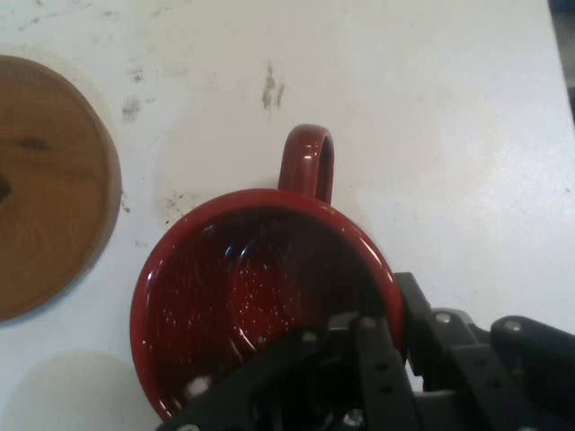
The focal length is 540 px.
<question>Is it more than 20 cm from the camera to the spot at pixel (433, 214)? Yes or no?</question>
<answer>Yes.</answer>
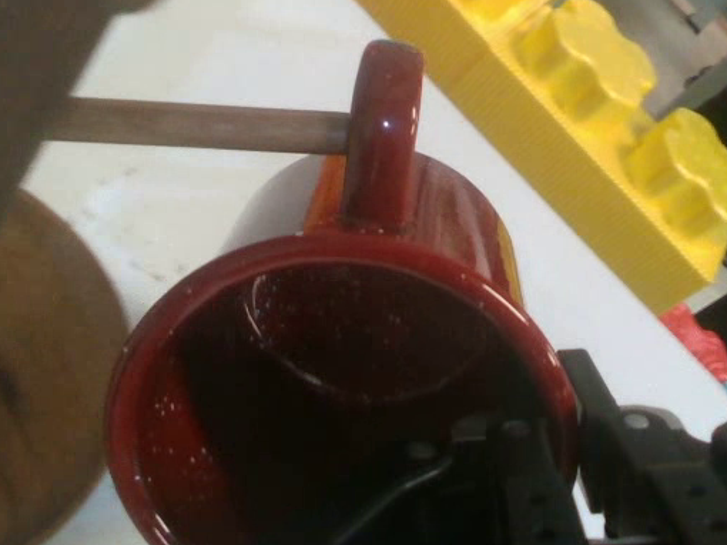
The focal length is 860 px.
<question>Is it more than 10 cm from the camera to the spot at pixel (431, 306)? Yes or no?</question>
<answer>Yes.</answer>
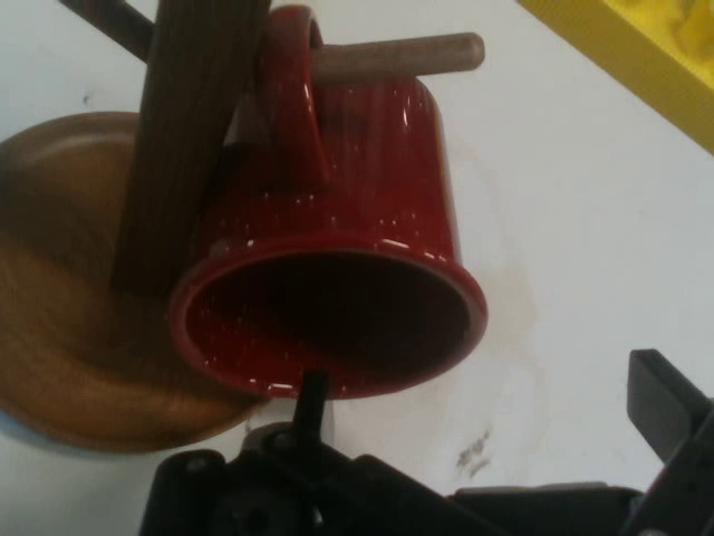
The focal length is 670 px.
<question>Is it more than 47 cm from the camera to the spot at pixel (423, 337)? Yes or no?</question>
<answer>No.</answer>
